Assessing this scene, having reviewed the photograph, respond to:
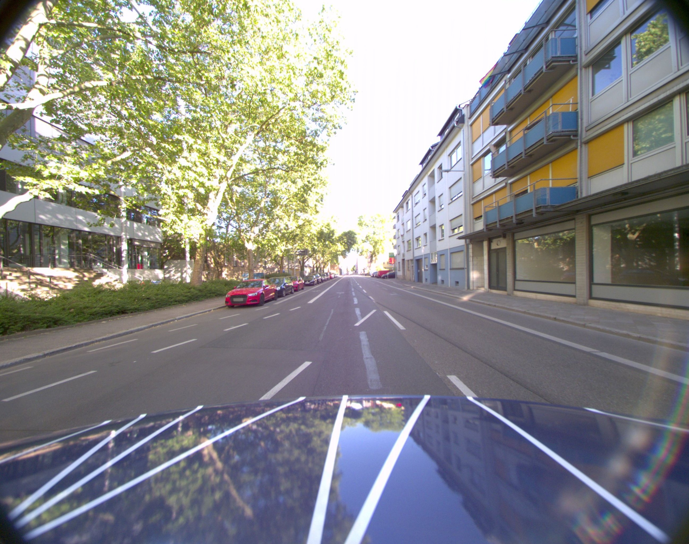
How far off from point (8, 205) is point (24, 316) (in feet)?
10.2

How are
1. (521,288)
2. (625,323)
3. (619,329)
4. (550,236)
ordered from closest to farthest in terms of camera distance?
(619,329)
(625,323)
(550,236)
(521,288)

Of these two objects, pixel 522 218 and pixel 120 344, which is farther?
pixel 522 218

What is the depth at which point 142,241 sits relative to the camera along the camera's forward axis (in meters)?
25.3

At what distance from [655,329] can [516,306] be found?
14.2 feet

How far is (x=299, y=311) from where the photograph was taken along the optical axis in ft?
36.2

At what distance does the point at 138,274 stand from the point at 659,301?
114 ft

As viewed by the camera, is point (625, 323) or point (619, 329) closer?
point (619, 329)

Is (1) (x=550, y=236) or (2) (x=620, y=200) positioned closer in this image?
(2) (x=620, y=200)

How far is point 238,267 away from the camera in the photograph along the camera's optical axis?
2060 inches

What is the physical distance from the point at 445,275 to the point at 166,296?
20.6 meters

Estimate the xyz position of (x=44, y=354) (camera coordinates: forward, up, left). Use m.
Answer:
(5.56, -1.84, 6.93)

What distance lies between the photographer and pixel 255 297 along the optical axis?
12088 millimetres

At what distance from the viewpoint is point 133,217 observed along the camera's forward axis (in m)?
24.6

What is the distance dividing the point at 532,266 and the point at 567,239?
7.38 ft

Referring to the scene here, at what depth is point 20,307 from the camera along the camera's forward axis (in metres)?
7.19

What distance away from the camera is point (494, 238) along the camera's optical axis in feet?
47.7

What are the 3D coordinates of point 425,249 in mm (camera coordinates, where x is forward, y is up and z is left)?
(27537, 2874, -9055)

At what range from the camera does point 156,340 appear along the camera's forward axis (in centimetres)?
679

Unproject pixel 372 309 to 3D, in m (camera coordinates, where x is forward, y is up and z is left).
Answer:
(10.92, -1.54, -1.20)

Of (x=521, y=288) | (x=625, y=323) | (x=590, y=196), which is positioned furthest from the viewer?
(x=521, y=288)

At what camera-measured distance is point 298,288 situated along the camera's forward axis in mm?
22192

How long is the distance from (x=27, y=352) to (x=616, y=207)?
1672 cm
